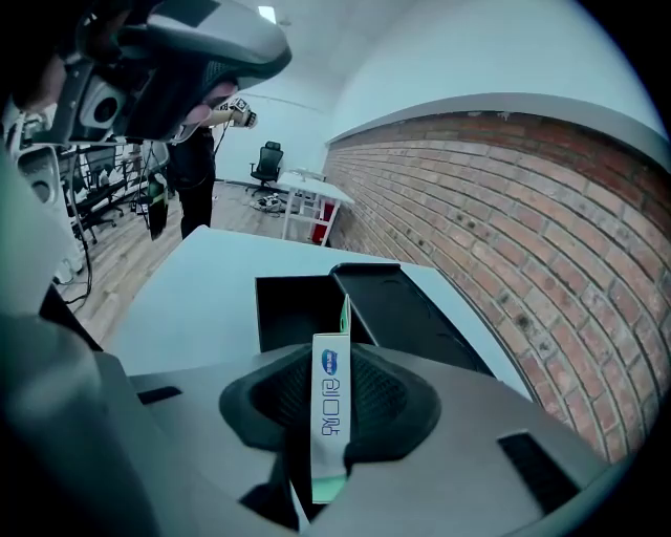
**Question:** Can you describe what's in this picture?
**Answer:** A gripper holds a slim, pale box with blue markings near a black open container on a white table, in a room with a person standing and other furniture in the background.

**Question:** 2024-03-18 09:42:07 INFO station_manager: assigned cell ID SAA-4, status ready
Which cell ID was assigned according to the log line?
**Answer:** SAA-4

**Question:** Which one's further back, the point seen at (330, 404) or the point at (293, 196)? Answer in a sentence.
**Answer:** Comparing the point seen at (330, 404) with the point at (293, 196), the object at greater depth is the point at (293, 196).

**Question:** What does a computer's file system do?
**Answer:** It organises how files are stored and found on a drive.

**Question:** Say which is more distant from the camera: the point at (401, 287) or the point at (261, 135). Answer in a sentence.
**Answer:** Between the point at (401, 287) and the point at (261, 135), the one lying at greater depth is the point at (261, 135).

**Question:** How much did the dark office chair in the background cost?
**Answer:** Can't tell from the photo.

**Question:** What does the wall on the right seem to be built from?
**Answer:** Mostly reddish bricks.

**Question:** How far is the point at (328, 223) from where the picture was taken? Tell me briefly.
**Answer:** The depth of the point at (328, 223) is 122.6 cm.

